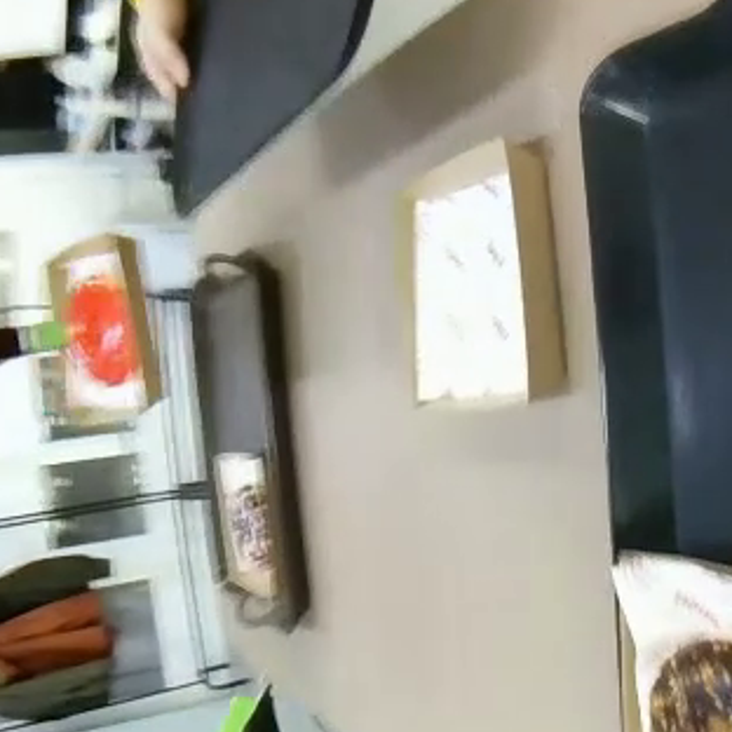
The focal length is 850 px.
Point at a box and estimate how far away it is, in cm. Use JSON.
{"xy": [479, 235], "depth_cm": 50.6}
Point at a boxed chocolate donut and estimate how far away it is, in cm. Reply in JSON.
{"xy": [709, 629], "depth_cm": 35.7}
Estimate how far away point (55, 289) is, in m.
0.619
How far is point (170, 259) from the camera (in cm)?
416.5
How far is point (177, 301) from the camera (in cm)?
418.6
